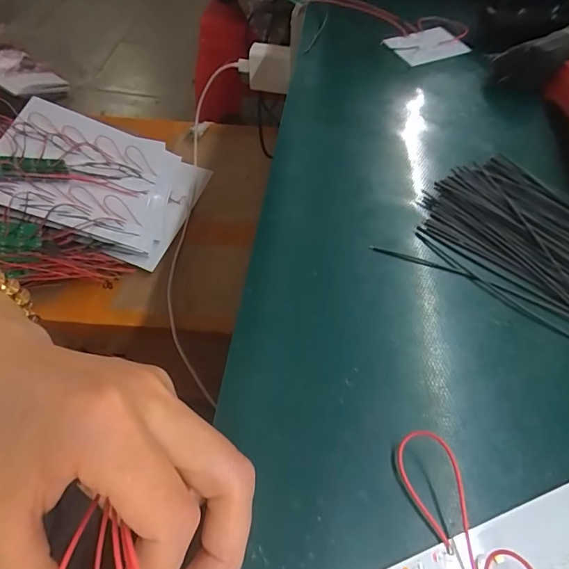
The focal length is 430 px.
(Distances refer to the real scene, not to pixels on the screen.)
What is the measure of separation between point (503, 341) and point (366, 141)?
0.566ft

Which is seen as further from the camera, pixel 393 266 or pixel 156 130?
pixel 156 130

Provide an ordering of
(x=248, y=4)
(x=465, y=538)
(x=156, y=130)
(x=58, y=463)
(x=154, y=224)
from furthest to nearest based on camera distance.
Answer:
1. (x=248, y=4)
2. (x=156, y=130)
3. (x=154, y=224)
4. (x=465, y=538)
5. (x=58, y=463)

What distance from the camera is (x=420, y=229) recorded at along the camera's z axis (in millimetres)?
257

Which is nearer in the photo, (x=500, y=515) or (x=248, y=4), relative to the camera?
(x=500, y=515)

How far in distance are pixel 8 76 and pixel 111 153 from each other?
1.383m

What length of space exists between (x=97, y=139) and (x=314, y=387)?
2.046ft

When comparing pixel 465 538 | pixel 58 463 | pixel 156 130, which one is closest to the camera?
pixel 58 463

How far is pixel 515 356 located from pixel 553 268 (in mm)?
66

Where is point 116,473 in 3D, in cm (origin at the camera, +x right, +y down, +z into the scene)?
(-4.8, 5.4, 12.2)

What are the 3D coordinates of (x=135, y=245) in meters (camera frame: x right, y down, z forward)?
(-0.208, -0.055, 0.600)

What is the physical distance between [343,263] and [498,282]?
0.286 ft

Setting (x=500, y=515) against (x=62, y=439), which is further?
(x=500, y=515)

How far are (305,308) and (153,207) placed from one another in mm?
498

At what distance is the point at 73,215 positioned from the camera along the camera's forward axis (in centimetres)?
57.3

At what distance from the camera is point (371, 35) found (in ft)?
1.312

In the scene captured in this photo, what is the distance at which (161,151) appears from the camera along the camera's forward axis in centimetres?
73.9

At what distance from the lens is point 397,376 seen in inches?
7.86

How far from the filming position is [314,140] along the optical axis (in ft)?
0.965

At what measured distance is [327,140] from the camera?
0.298 metres

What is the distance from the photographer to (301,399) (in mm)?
189

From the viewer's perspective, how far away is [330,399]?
18.9 centimetres

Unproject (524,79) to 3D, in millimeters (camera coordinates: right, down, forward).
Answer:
(195, -166, 347)
